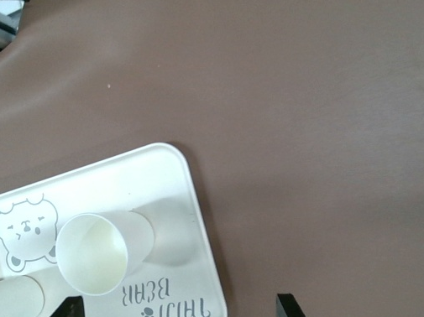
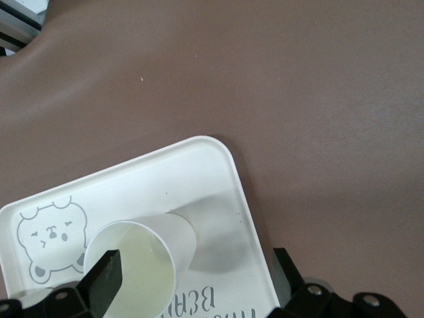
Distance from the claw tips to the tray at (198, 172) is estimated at 4.3 inches.
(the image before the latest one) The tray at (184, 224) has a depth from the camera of 14.1 inches.
